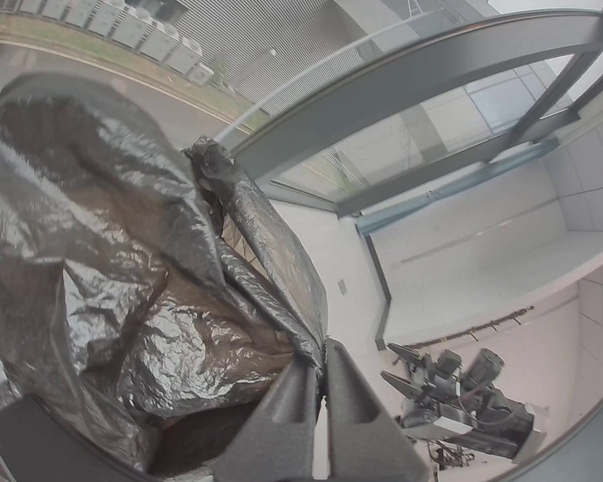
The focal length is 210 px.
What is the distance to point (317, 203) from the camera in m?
1.700

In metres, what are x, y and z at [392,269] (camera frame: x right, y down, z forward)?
(1.259, 0.400, 2.746)

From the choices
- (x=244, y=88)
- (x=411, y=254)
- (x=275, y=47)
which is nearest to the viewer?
(x=275, y=47)

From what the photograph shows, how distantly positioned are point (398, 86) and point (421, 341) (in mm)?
2431

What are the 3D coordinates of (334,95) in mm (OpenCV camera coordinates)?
(96, -448, 559)

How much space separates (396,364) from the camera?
2106 mm

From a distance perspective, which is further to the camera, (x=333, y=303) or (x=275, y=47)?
(x=333, y=303)

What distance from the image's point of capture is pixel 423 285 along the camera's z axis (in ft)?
8.280

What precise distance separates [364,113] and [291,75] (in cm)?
24.1

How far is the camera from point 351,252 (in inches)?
83.74

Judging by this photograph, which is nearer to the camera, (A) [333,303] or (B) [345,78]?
(B) [345,78]

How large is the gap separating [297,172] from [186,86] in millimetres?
783

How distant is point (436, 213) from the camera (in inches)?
95.32

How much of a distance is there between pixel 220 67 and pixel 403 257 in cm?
284.7

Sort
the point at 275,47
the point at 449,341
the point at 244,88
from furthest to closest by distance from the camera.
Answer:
1. the point at 449,341
2. the point at 244,88
3. the point at 275,47

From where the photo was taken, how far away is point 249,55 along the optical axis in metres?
0.402

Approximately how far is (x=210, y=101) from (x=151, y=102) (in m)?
0.167

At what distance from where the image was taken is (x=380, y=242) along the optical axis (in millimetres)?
2812

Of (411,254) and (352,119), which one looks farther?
(411,254)

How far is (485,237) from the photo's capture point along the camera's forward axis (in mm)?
2132

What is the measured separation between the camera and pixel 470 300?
196.2 cm

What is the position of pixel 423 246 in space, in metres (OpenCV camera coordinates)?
(1.623, 0.084, 2.533)

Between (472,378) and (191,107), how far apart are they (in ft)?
3.041
